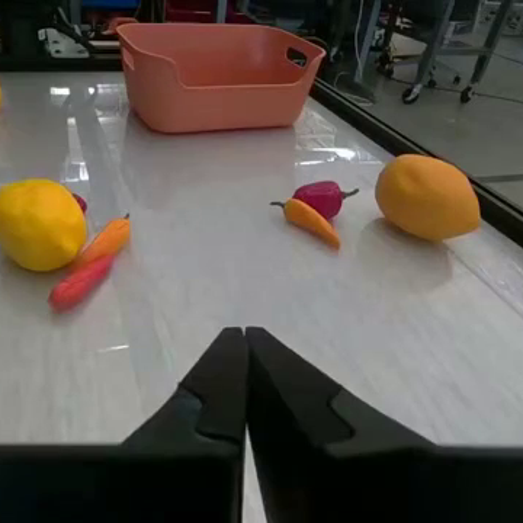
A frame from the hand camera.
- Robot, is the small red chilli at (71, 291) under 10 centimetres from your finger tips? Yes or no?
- no
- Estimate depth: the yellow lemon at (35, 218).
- 26.9 centimetres
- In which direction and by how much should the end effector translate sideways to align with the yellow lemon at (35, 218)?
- left 10.5 centimetres
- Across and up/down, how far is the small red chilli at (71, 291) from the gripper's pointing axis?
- left 8.3 centimetres, down 5.2 centimetres
